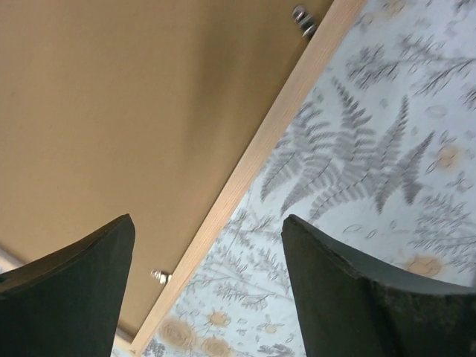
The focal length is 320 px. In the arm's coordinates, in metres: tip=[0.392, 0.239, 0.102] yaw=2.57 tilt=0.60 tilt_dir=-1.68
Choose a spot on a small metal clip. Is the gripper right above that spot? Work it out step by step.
Small metal clip: at (301, 15)
Where the gripper would land: (247, 165)
Gap right in the picture ≈ 0.031 m
Gap up in the picture ≈ 0.096 m
Picture right, in the arm's axes = (cos(yaw), sin(yaw)) = (cos(2.57), sin(2.57)) = (-0.841, 0.541)
Picture up, in the arm's axes = (-sin(yaw), cos(yaw)) = (-0.541, -0.841)
Move = gap right × picture right + gap up × picture up = 0.031 × (-0.841, 0.541) + 0.096 × (-0.541, -0.841) = (-0.078, -0.064) m
Target = tip + move = (0.392, 0.239) + (-0.078, -0.064) = (0.314, 0.175) m
Distance to move = √((-0.078)² + (-0.064)²) = 0.101 m
Lined up (within 0.02 m)? 0.101 ≥ 0.02, so no
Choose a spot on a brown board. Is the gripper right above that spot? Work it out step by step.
Brown board: at (91, 102)
Where the gripper would land: (247, 165)
Gap right in the picture ≈ -0.127 m
Gap up in the picture ≈ 0.042 m
Picture right, in the arm's axes = (cos(yaw), sin(yaw)) = (cos(2.57), sin(2.57)) = (-0.841, 0.541)
Picture up, in the arm's axes = (-sin(yaw), cos(yaw)) = (-0.541, -0.841)
Move = gap right × picture right + gap up × picture up = -0.127 × (-0.841, 0.541) + 0.042 × (-0.541, -0.841) = (0.084, -0.104) m
Target = tip + move = (0.392, 0.239) + (0.084, -0.104) = (0.476, 0.135) m
Distance to move = √(0.084² + (-0.104)²) = 0.134 m
Lined up (within 0.02 m)? 0.134 ≥ 0.02, so no
